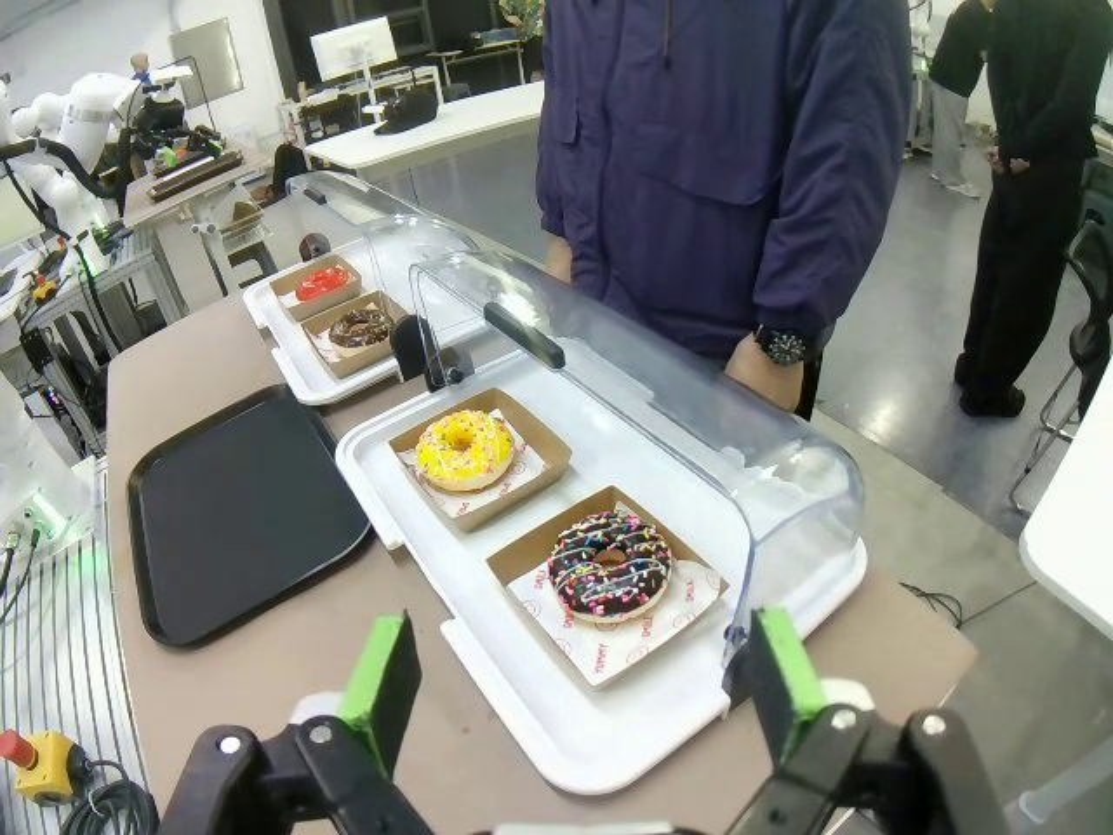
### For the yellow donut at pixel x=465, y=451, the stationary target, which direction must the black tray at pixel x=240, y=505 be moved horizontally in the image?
right

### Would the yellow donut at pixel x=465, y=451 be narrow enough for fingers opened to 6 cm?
No.

